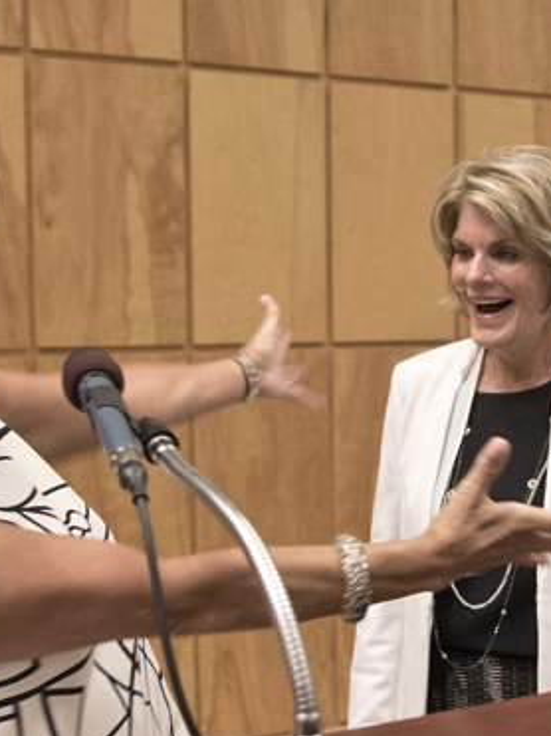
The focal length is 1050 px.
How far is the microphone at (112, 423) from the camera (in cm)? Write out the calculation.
Edge pixels: (64, 363), (146, 495)
Actual size parallel to the image plane ≈ 15.9 cm
Size in pixels = √((146 − 64)² + (495 − 363)²) = 155 px
Depth = focal length × actual size ÷ size in pixels = 1050 × 15.9 ÷ 155 = 107.7 cm
